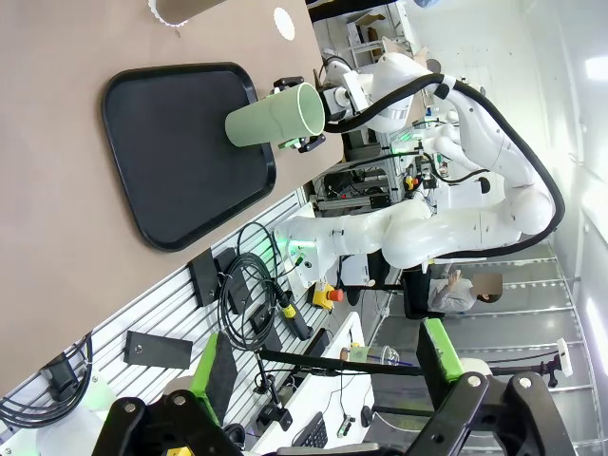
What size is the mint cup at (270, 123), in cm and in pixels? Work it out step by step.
Real size ≈ 17.1 cm
Edges: (229, 139), (321, 104)
Apparent size = sqrt((321 - 229)^2 + (139 - 104)^2) = 98 px
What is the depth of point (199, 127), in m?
0.528
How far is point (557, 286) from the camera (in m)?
3.605
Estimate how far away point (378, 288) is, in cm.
240.1
